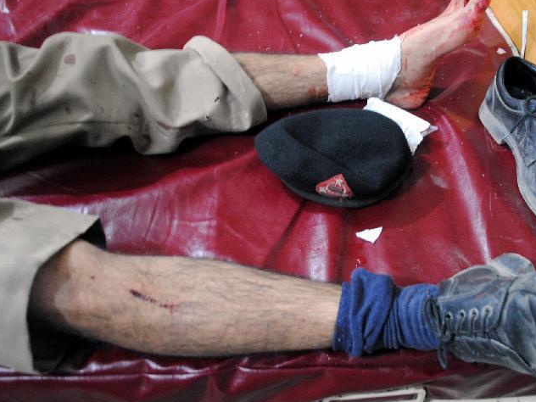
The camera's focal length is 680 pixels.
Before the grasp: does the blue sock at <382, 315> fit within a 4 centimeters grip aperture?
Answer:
No.
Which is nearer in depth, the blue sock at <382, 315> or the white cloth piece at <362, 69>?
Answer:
The blue sock.
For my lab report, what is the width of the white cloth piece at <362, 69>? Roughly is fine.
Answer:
8 centimeters.
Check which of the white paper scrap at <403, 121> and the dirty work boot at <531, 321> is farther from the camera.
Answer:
The white paper scrap.
